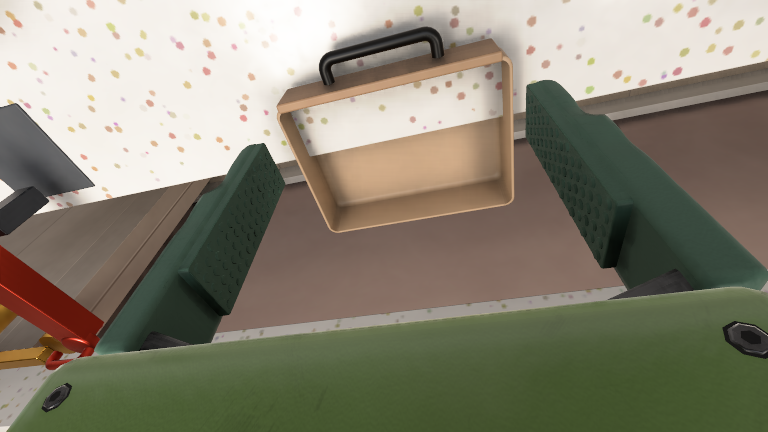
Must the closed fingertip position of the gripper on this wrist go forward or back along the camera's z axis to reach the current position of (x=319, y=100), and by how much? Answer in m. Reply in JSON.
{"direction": "forward", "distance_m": 0.136}

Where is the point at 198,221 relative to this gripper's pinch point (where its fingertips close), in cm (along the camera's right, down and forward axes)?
(-6.1, 3.3, -3.4)

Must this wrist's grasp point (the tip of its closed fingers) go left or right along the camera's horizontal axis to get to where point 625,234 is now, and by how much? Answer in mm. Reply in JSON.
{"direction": "right", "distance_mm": 51}

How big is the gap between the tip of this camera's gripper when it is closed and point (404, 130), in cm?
20.3

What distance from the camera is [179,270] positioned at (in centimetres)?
9.4

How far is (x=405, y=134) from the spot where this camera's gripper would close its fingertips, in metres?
0.204

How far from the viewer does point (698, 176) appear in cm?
93.7

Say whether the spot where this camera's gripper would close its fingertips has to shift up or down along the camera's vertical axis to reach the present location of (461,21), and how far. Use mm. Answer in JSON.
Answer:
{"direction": "up", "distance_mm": 123}

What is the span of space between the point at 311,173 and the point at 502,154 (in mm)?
199

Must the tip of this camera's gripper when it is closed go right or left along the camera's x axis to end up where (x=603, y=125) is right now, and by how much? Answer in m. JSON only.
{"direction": "right", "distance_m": 0.056}

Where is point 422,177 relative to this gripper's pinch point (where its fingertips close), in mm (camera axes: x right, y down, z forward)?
(40, -13, 253)

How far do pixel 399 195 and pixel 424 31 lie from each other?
19.1 cm

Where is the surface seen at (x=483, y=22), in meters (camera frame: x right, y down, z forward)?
(0.079, -0.153, 0.275)

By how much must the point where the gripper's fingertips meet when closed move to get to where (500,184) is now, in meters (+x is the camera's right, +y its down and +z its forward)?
(0.124, -0.003, 0.238)

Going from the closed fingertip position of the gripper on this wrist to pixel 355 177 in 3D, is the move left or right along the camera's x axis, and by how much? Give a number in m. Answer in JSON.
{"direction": "left", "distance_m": 0.036}

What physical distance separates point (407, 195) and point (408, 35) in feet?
0.609

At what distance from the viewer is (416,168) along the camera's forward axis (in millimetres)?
388

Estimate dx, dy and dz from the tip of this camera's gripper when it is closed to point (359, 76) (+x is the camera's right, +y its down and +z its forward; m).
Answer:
(-0.024, -0.084, 0.144)

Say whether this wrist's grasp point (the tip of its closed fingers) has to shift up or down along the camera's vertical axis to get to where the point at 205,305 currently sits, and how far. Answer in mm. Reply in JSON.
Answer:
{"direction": "down", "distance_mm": 57}

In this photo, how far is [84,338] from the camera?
15.28 inches
